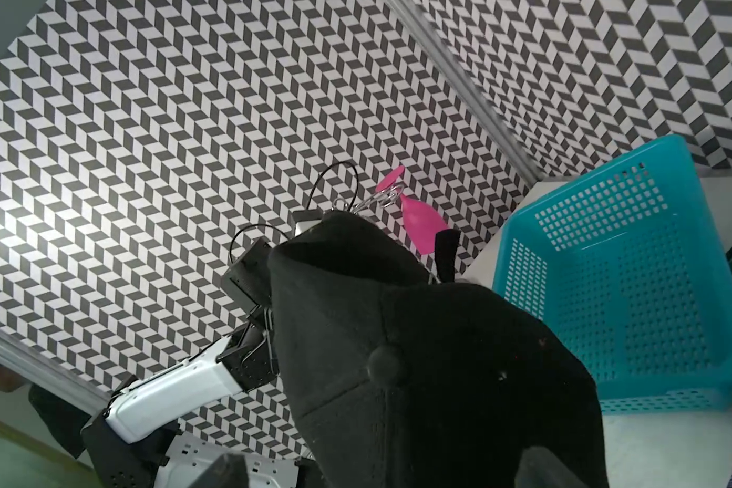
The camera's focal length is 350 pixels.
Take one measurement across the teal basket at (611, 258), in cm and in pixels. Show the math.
Physical span ≈ 33.2 cm
Edge pixels: (576, 178), (658, 410)
Span in the image = √((658 − 576)² + (410 − 178)²) = 246 px
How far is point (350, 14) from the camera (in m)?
0.699
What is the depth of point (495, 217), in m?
0.858
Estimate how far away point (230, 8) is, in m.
0.651
